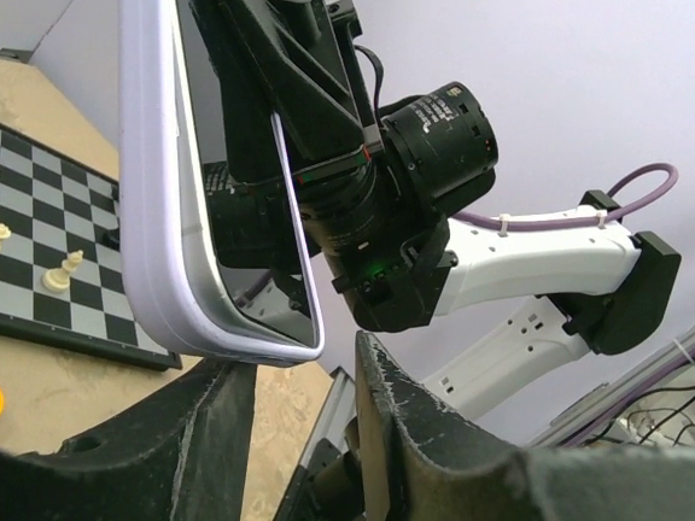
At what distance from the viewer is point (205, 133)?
0.166m

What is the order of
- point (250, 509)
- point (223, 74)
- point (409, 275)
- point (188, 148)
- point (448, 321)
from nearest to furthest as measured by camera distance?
point (188, 148)
point (223, 74)
point (409, 275)
point (250, 509)
point (448, 321)

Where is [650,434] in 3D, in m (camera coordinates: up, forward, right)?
(-0.271, 0.813, 0.470)

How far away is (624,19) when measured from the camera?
711mm

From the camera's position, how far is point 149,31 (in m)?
0.094

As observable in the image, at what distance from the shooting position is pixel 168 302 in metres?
0.083

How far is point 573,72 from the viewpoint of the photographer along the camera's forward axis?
0.731 meters

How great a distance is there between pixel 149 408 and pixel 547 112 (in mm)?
766

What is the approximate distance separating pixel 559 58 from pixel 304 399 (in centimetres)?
60.1

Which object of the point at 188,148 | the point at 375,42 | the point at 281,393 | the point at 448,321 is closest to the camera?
the point at 188,148

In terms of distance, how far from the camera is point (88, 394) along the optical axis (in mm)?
456

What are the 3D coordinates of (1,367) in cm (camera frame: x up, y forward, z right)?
(-8.7, 41.0, -28.1)

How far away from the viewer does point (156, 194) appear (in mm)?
84

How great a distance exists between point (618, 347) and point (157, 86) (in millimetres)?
485

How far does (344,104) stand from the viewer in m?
0.202

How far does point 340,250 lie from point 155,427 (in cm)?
23.5

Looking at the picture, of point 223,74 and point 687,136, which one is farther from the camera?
point 687,136

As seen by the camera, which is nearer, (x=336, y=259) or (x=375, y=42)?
(x=336, y=259)

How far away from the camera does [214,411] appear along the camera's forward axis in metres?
0.098

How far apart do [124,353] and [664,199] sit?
731mm

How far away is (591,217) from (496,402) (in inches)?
8.14

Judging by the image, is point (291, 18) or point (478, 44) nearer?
point (291, 18)

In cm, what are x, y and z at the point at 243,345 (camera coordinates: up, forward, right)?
(-1.7, 10.3, -2.1)
